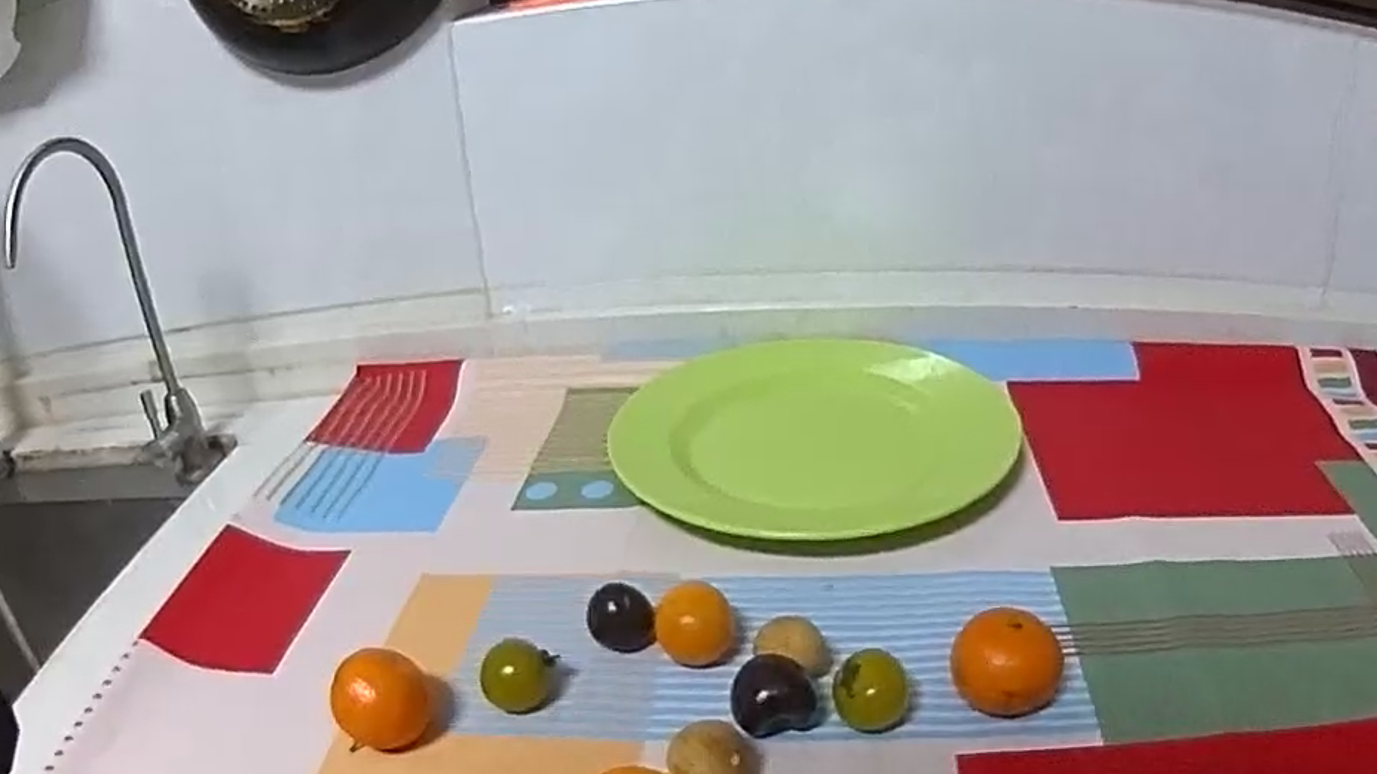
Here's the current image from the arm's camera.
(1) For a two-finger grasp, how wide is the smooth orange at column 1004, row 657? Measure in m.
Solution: 0.040 meters
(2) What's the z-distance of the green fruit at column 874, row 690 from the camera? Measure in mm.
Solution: 312 millimeters
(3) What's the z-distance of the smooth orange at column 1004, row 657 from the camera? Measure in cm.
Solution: 31.2 centimeters
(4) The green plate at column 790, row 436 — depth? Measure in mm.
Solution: 501 millimeters
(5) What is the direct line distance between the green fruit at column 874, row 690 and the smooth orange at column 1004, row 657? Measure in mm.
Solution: 48 millimeters
